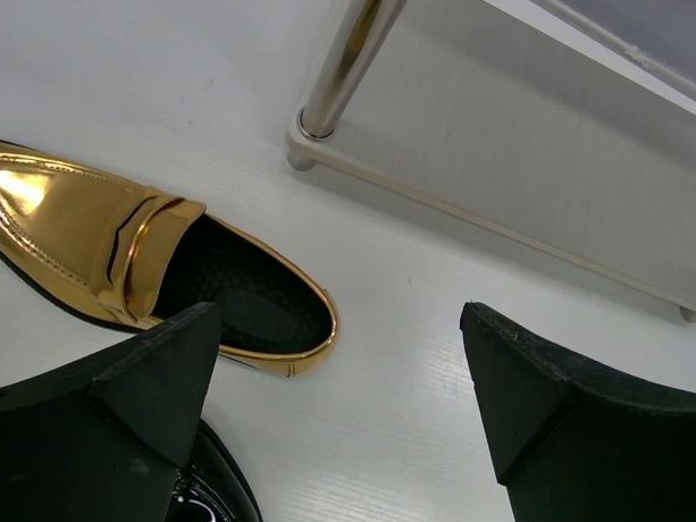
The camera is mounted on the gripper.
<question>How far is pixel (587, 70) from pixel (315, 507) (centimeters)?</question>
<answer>~45.7 centimeters</answer>
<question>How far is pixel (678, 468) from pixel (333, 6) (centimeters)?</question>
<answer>~43.3 centimeters</answer>
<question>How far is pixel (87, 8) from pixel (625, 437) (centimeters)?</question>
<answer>~45.5 centimeters</answer>
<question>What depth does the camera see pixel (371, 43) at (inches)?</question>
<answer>~8.8 inches</answer>
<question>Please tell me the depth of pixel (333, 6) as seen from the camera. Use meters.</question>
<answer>~0.399 meters</answer>
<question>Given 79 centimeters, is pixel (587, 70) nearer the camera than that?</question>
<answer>yes</answer>
